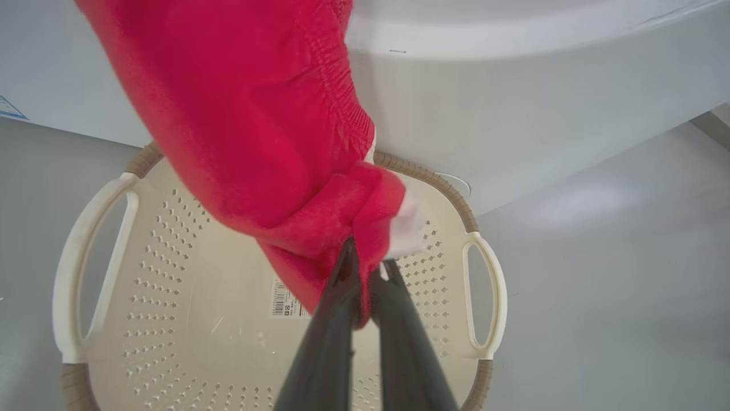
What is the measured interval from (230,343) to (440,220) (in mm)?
248

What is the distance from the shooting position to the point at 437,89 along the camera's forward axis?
19.1cm

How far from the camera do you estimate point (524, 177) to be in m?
0.289

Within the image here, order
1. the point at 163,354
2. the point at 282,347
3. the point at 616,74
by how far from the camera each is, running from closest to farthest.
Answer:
the point at 616,74
the point at 163,354
the point at 282,347

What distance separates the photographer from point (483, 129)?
0.225 metres

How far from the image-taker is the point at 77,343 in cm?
14.5

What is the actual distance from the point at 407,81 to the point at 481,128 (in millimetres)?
79

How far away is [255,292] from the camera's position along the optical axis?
0.999 feet

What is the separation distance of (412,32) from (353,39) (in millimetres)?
36

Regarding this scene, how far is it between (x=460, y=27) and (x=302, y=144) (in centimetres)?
12.3

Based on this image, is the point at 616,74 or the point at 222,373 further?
the point at 222,373

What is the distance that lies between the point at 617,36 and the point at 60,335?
0.343 metres

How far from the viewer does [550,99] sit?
0.621ft

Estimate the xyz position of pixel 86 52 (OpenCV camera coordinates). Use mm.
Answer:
(-196, -104, 181)

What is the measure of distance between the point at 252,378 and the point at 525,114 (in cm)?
33.7

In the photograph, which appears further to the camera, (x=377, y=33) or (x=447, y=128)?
(x=447, y=128)

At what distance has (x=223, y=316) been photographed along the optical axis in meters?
0.286

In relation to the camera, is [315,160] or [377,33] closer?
[315,160]

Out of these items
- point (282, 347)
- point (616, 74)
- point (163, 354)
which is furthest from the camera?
point (282, 347)

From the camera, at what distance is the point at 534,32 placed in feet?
0.517

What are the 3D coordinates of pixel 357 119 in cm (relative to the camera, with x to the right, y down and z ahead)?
(-0.4, -4.2, 14.4)

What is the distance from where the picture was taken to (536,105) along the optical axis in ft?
0.640

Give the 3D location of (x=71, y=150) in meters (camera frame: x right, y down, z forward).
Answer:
(-0.323, -0.054, 0.288)
